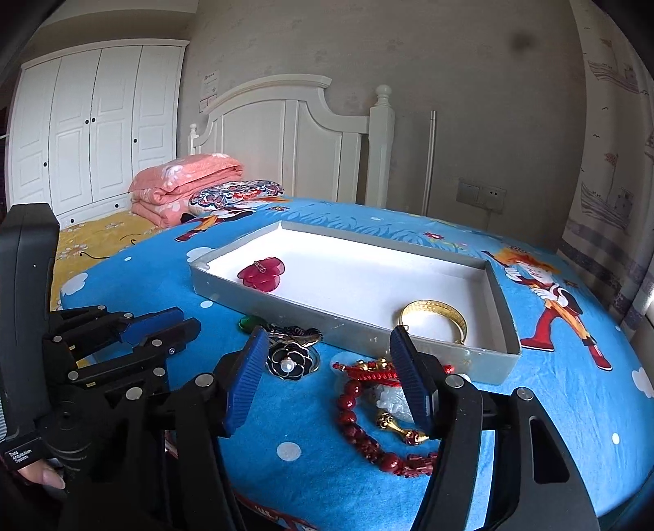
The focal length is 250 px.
Relative to the camera, the point at 209,413 sits at a depth of 6.1 cm.
From where the picture was taken, the point at 468,137 is about 68.2 cm away.
The image puts the point at 341,69 at a depth of 82.6 cm.
The depth of the point at 495,270 is 32.5 cm.
The scene depth at the point at 189,346 is 17.2 cm.
